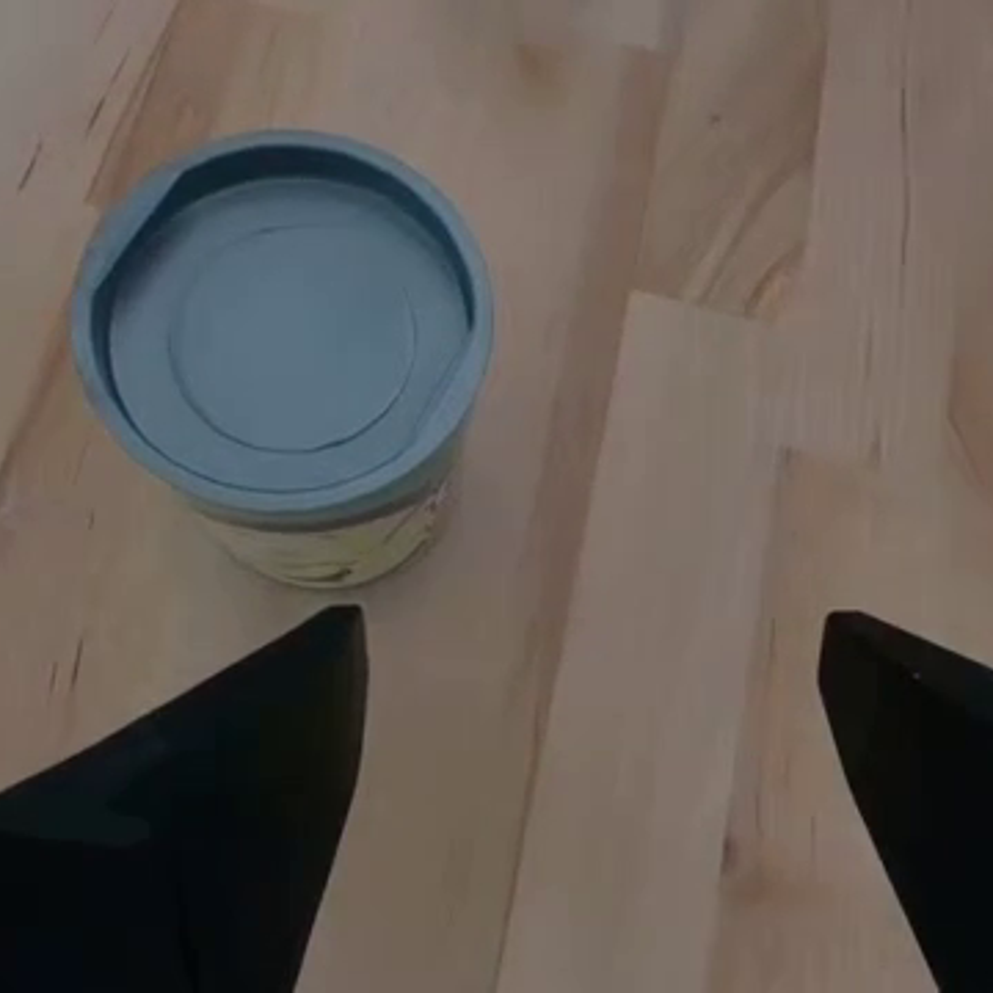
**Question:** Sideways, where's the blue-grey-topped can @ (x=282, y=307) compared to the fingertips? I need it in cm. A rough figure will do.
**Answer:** 5 cm left

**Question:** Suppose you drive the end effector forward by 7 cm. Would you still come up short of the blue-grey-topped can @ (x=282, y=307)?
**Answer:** no

